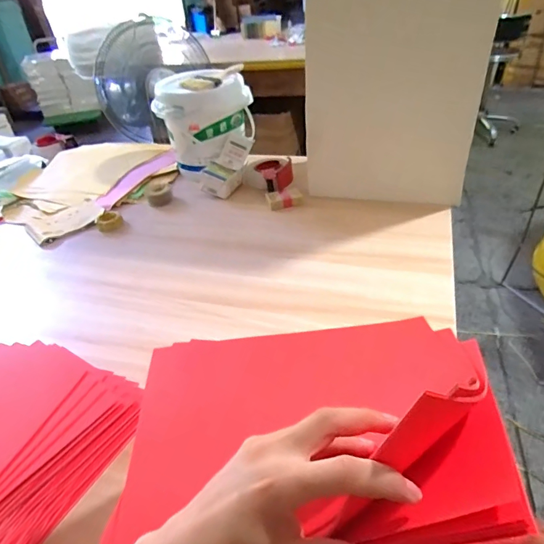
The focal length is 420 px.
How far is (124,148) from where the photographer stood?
4.729 feet

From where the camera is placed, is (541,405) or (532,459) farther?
(541,405)

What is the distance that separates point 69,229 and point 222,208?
405 millimetres

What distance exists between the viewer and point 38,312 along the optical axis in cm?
84.7

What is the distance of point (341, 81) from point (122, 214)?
2.106ft

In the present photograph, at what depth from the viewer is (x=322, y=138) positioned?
41.02 inches

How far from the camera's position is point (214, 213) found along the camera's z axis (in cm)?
110.4

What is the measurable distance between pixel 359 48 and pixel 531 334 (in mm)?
1367

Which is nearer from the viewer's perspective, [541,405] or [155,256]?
[155,256]

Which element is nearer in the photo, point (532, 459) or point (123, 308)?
point (123, 308)

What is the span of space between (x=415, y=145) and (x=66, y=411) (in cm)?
88.9

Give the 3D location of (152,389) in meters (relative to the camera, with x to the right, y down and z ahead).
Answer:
(-0.120, 0.117, 0.424)

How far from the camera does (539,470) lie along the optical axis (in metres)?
1.25

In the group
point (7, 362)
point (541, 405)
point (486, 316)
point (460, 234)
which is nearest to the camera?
point (7, 362)

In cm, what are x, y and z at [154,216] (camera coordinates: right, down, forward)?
(-31.0, -14.5, 111.8)

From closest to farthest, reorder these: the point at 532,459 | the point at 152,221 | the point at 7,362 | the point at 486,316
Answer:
the point at 7,362, the point at 152,221, the point at 532,459, the point at 486,316

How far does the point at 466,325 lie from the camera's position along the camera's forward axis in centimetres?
176.3

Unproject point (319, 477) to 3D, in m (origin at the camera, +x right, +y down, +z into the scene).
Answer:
(0.028, 0.120, 0.248)

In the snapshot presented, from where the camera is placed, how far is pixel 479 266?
82.54 inches

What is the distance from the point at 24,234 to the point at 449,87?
1.08 m

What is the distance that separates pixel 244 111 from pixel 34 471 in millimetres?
1033

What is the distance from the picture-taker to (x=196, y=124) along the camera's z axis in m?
1.15

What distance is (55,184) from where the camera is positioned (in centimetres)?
128.8
